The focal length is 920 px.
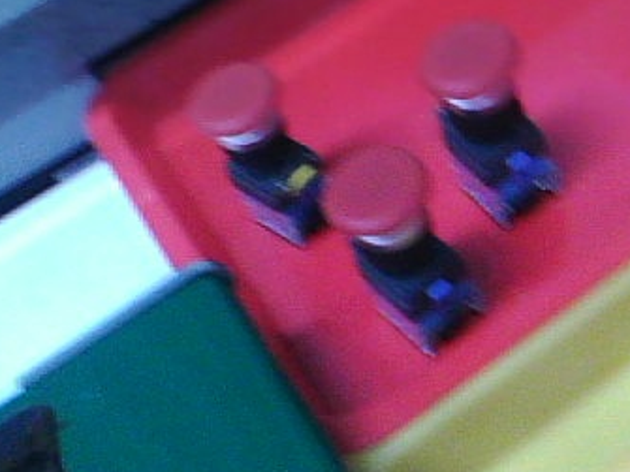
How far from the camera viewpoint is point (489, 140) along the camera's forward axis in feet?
1.152

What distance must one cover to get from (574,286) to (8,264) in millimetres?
281

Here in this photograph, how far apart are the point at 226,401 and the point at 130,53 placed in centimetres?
23.0

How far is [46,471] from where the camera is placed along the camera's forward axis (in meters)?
0.109

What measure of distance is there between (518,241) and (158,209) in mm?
156

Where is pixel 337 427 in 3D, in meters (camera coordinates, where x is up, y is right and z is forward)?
(-0.064, 0.008, 0.312)

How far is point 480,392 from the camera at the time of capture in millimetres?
308

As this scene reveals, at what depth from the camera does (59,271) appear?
450 millimetres

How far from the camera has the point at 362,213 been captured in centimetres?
30.7

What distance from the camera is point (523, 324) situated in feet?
1.025

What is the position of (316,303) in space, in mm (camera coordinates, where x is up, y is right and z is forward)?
(-28, 1, 387)

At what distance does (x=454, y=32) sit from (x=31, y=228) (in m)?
0.246

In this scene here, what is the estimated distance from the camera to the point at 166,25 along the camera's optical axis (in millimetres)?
465

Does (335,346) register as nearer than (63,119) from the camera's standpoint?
Yes

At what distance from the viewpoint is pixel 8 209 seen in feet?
1.604

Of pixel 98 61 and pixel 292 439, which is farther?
pixel 98 61

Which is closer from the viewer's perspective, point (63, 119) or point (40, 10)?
point (40, 10)

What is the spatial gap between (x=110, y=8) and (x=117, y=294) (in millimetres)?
132

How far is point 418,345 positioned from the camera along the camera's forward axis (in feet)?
1.160

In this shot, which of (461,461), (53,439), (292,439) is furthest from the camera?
(461,461)

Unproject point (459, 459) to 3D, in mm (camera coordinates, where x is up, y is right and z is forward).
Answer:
(-76, 49, 315)

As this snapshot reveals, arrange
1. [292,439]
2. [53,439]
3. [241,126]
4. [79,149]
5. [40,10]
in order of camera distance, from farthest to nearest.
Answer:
[79,149] → [40,10] → [241,126] → [292,439] → [53,439]

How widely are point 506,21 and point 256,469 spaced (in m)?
0.270
